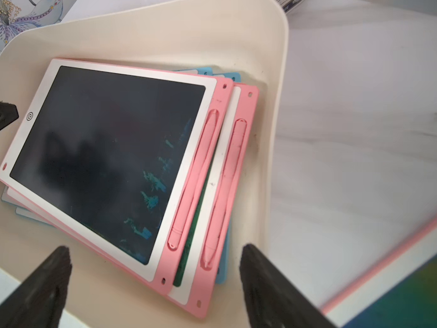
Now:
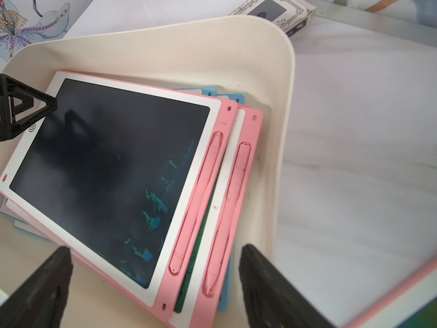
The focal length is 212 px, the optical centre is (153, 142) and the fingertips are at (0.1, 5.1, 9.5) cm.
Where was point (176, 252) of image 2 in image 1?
[175, 229]
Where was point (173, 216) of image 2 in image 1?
[171, 194]
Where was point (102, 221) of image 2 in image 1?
[102, 203]
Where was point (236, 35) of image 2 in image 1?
[230, 10]
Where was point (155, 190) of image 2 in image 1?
[152, 170]
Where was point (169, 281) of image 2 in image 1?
[168, 256]
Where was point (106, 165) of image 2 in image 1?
[104, 150]
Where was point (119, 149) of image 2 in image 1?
[117, 133]
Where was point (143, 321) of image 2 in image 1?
[144, 296]
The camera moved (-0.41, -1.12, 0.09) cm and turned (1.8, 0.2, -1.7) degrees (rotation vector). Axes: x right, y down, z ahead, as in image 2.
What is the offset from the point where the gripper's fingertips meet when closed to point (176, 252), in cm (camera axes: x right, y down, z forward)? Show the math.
In image 1: (175, 229)
Lens distortion: small, but non-square pixels can throw off triangulation
Estimated depth ~ 17.9 cm
Right of the camera ~ 2.0 cm
Down from the camera ~ 8.7 cm
Offset = (right, down, depth) - fingertips = (2.0, 8.7, 17.9) - (0.1, 5.1, 9.5) = (1.9, 3.6, 8.4) cm
Between the fingers? no
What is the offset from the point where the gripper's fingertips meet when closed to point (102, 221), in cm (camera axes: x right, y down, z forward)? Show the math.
In image 1: (102, 203)
Lens distortion: small, but non-square pixels can throw off triangulation
Estimated depth ~ 22.2 cm
Right of the camera ~ -5.3 cm
Down from the camera ~ 7.7 cm
Offset = (right, down, depth) - fingertips = (-5.3, 7.7, 22.2) - (0.1, 5.1, 9.5) = (-5.4, 2.6, 12.7) cm
Between the fingers? no
